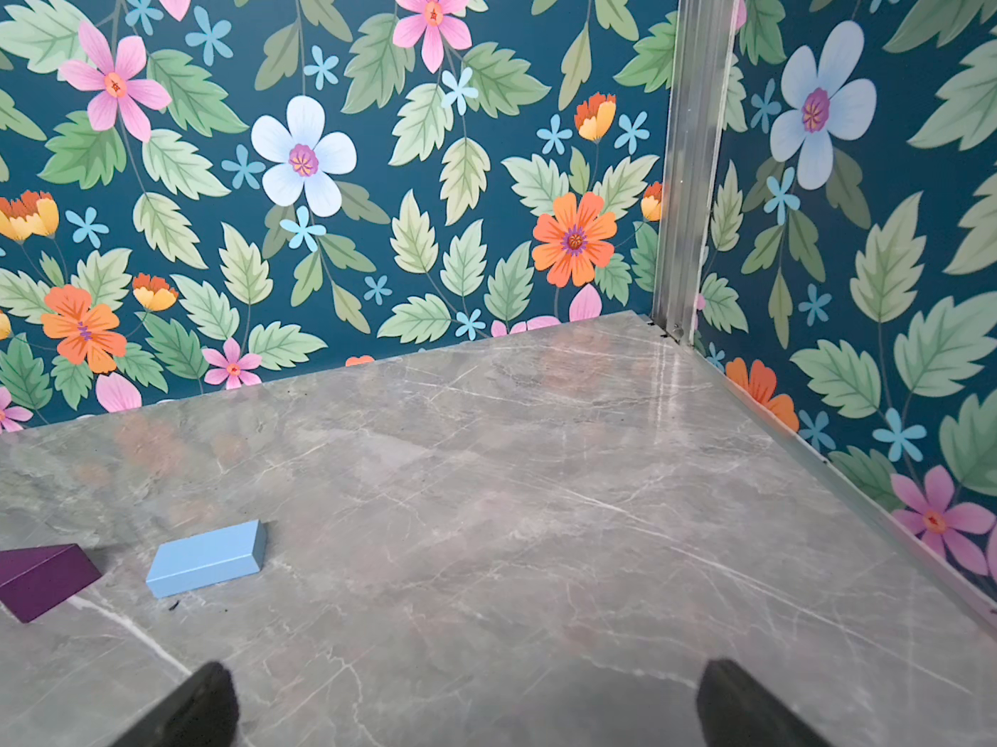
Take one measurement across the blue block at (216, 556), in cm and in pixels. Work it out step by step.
Physical size ≈ 6.8 cm
Edge pixels: (148, 574), (264, 544)
Size in pixels = √((264 - 148)² + (574 - 544)²) = 120 px
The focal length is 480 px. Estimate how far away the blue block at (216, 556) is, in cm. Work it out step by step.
Depth = focal length × physical size / size in pixels = 480 × 6.8 / 120 = 27.2 cm
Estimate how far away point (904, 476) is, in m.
0.300
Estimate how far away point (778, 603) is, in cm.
22.8
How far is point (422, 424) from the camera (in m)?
0.394
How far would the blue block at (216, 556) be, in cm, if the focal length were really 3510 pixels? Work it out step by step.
Depth = focal length × physical size / size in pixels = 3510 × 6.8 / 120 = 198.9 cm
